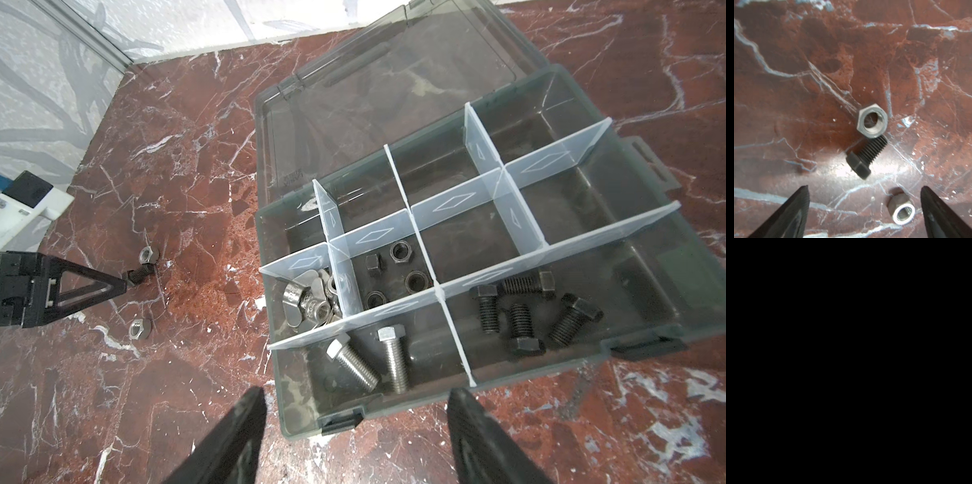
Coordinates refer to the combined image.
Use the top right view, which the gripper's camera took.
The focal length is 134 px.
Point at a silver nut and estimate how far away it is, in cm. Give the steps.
Pixel: (901, 210)
Opposite edges: (889, 214), (912, 202)
Size in pixels = √((912 - 889)² + (214 - 202)²) = 26 px
Physical size ≈ 2.5 cm
Depth = focal length · physical size / size in pixels = 134 · 2.5 / 26 = 12.9 cm
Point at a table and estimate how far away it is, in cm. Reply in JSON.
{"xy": [759, 61], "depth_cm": 8.7}
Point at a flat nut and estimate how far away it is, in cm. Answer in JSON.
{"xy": [872, 120], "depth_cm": 11.5}
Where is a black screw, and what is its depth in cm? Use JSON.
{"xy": [865, 158], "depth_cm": 10.4}
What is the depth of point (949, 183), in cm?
15.4
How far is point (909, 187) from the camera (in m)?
0.141
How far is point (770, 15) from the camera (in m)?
0.083
